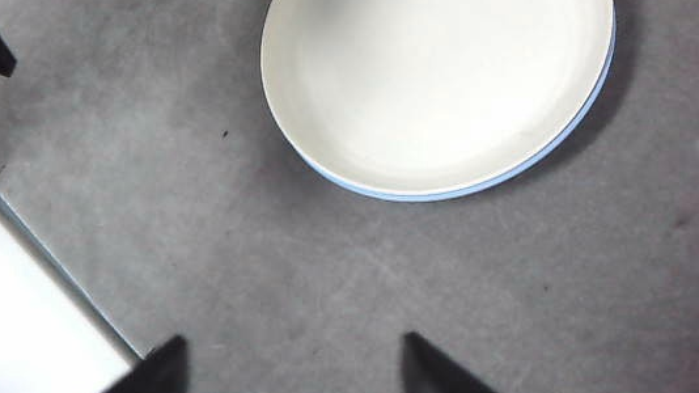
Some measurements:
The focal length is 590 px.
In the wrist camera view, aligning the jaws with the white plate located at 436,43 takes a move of 3.5 inches to the right and 1.4 inches up.
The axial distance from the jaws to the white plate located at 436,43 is 10.9 inches.
